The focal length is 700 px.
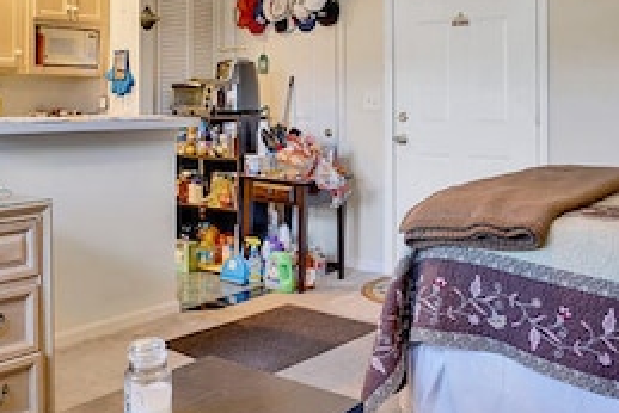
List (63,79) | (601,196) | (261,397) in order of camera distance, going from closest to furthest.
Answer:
(261,397) < (601,196) < (63,79)

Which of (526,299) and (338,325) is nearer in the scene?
(526,299)

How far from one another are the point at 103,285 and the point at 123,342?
1.01ft

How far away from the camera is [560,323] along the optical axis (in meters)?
2.08

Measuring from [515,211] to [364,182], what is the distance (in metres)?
2.59

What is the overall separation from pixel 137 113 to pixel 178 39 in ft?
2.06

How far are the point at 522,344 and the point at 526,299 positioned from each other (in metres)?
0.14

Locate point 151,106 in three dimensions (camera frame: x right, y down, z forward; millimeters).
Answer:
(-1125, -715, 4786)

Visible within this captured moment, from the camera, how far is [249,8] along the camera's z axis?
16.4ft

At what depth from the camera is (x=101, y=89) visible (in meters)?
5.01

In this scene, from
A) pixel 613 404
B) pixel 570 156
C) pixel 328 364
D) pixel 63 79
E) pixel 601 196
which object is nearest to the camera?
pixel 613 404

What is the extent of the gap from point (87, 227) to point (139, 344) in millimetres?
2107

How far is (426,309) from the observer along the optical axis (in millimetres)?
2345

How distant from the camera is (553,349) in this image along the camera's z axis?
2099 mm

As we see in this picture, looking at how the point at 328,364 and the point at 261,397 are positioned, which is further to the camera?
the point at 328,364

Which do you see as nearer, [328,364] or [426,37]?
[328,364]

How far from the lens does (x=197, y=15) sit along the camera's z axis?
16.5 feet

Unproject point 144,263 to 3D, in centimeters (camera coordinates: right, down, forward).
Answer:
(-88, 29, 365)

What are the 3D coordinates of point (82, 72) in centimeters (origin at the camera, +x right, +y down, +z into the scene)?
(-160, -94, 468)

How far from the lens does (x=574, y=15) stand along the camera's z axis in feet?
12.7

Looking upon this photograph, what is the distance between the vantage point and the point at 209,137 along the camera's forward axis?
4.90 metres

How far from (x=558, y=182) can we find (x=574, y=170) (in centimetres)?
42

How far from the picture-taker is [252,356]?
3225mm
